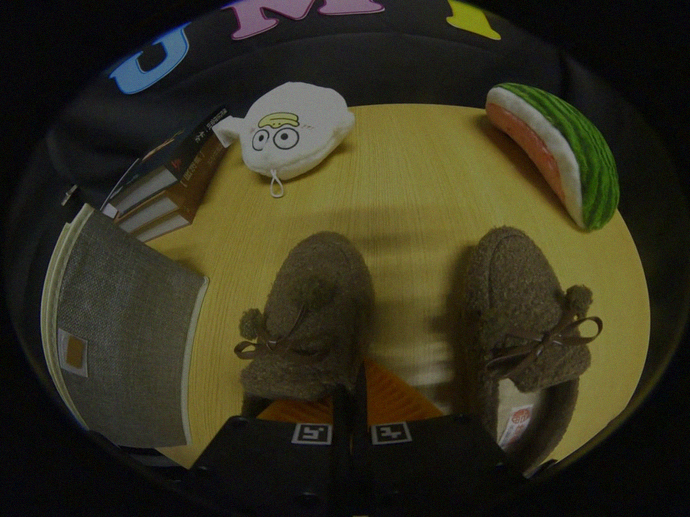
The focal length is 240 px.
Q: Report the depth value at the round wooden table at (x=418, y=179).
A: 25.9 cm.
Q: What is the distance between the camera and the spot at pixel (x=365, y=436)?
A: 6.2 cm.
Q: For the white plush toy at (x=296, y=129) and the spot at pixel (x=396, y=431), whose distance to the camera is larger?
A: The white plush toy at (x=296, y=129).
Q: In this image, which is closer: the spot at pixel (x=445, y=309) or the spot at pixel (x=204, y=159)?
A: The spot at pixel (x=445, y=309).
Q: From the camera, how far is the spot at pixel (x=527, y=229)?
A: 19.6 cm.
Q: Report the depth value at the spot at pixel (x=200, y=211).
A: 32.2 cm.
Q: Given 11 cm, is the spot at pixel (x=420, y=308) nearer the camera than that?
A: No.
